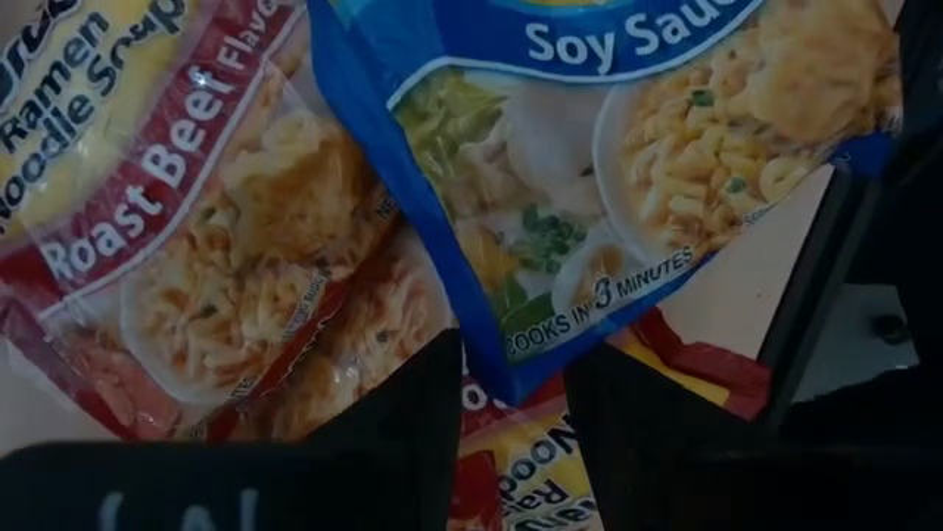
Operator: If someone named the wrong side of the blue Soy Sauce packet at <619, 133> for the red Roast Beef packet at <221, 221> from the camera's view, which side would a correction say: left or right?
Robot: left
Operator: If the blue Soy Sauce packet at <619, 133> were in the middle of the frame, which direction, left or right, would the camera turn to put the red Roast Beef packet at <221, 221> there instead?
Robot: left
